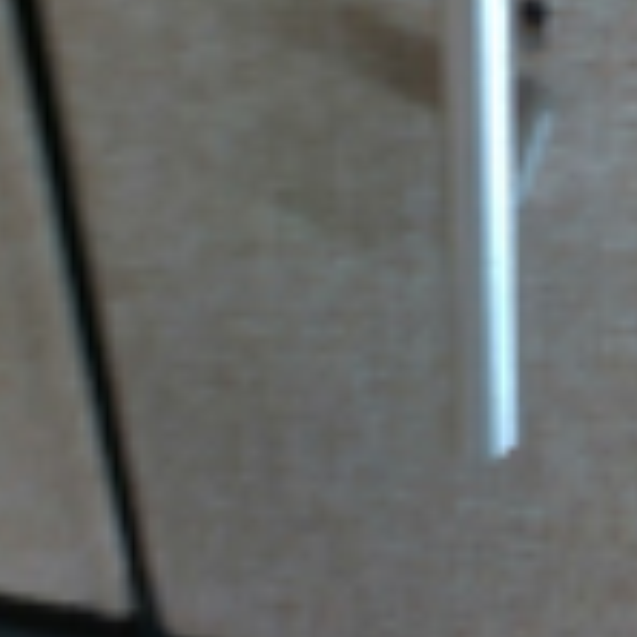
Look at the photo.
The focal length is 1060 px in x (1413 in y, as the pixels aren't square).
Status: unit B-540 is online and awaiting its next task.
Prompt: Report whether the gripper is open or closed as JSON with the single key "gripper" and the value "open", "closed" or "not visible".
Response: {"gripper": "not visible"}

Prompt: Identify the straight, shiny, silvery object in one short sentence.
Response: It is a metal bar that looks like a handle.

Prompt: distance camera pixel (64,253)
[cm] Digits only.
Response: 24.3

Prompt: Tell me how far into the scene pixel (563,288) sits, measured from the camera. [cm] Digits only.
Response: 21.0

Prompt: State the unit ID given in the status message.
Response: B-540

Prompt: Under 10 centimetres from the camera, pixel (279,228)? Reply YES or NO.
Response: NO

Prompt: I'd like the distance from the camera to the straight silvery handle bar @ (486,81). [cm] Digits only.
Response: 17.6

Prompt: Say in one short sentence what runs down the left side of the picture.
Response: It is a slanted dark line that looks like a gap between two panels.

